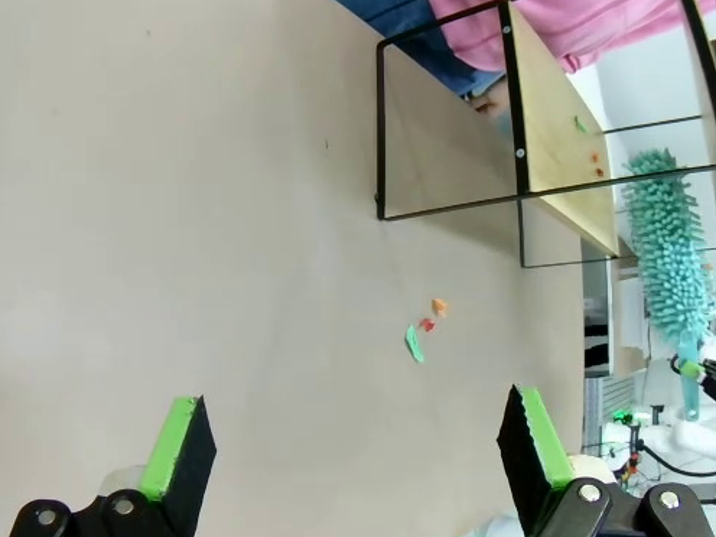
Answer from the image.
Prompt: Tell me: the point at 38,114 or the point at 348,236, which is nearer the camera?
Response: the point at 38,114

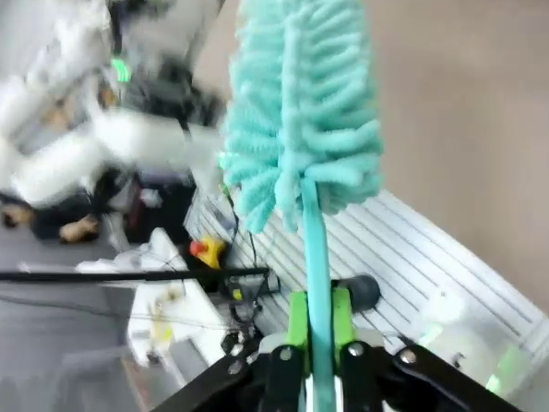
Prompt: Tell me: the point at 162,141 or the point at 528,70, which is nearer the camera?
Response: the point at 528,70

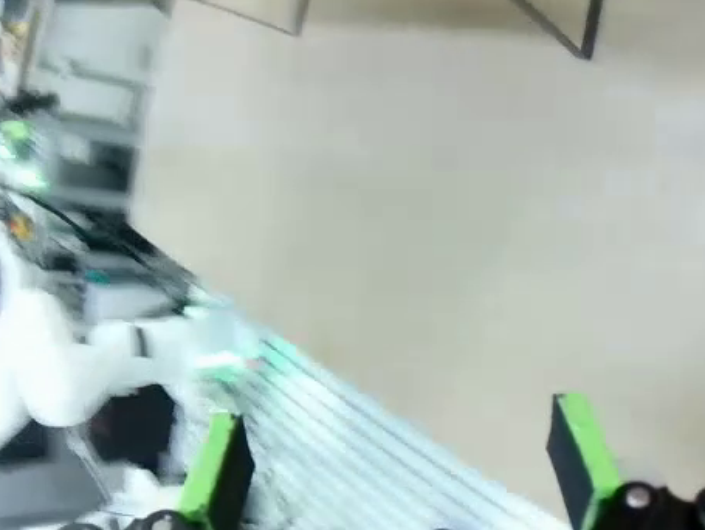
Prompt: Tell me: the point at 696,471 or the point at 96,231, which is nearer the camera?
Response: the point at 696,471

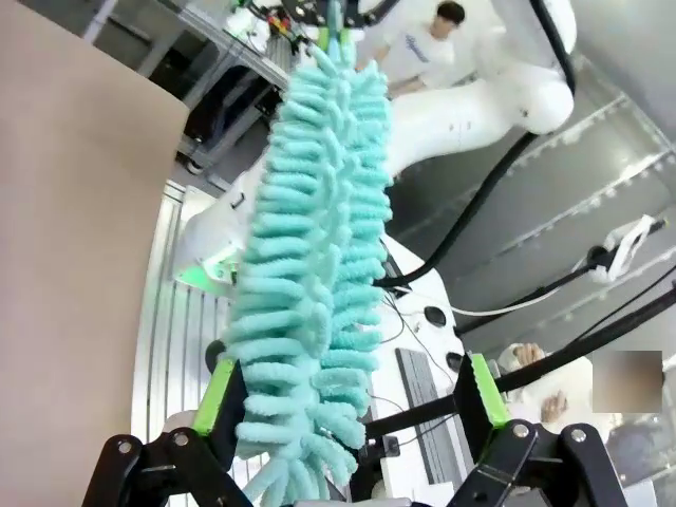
Prompt: Tell me: the point at 172,69 or the point at 427,483, which is nearer the camera?
Response: the point at 427,483

